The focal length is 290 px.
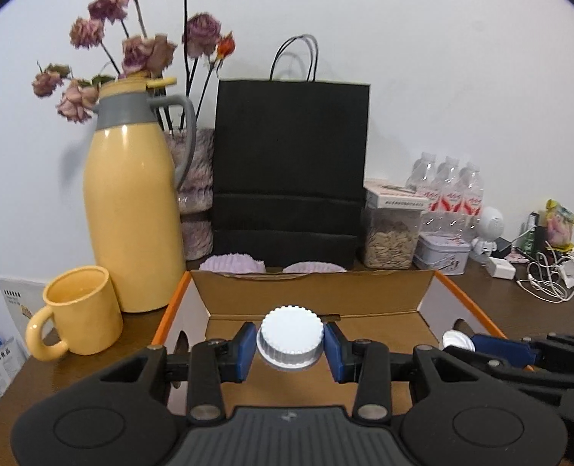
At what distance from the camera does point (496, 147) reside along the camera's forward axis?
535 millimetres

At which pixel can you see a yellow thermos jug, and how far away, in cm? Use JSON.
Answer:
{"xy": [131, 216], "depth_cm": 31.2}

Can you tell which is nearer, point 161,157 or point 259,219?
point 161,157

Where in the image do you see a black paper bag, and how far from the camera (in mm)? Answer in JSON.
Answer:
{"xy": [290, 170], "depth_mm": 461}

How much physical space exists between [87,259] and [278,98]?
62.7cm

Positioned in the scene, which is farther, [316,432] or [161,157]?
[161,157]

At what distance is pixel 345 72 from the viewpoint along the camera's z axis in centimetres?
49.9

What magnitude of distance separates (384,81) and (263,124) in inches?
11.02

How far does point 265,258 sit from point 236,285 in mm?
172

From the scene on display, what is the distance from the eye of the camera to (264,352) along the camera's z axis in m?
0.132

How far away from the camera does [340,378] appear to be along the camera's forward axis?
98 mm

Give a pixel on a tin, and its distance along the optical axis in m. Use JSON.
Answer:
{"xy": [444, 252], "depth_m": 0.478}

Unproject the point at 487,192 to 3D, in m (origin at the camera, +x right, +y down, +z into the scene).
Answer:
(0.497, -0.114, 0.574)

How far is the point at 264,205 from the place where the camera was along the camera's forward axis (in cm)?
47.8

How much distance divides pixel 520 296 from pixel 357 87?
0.492 metres

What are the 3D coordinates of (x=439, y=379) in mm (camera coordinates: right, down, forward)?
(46, 42, 67)

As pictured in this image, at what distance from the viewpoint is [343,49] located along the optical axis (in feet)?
1.577

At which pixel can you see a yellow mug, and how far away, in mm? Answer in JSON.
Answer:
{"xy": [80, 315], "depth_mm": 242}

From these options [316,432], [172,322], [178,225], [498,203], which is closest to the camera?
[316,432]

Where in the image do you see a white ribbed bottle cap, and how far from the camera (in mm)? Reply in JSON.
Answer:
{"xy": [290, 342], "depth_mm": 128}

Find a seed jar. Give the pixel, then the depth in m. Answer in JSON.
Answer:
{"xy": [393, 231], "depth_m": 0.483}

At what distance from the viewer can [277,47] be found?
0.480 meters

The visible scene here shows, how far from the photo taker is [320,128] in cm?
43.6
